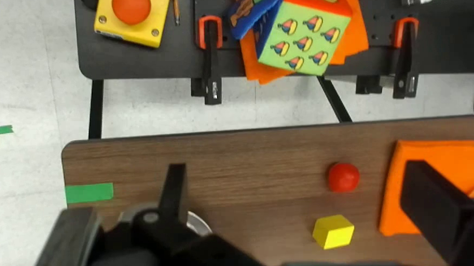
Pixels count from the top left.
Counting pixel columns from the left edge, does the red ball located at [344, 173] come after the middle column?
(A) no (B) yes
(B)
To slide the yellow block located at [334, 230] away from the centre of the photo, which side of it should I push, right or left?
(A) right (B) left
(B)
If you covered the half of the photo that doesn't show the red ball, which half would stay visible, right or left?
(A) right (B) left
(A)
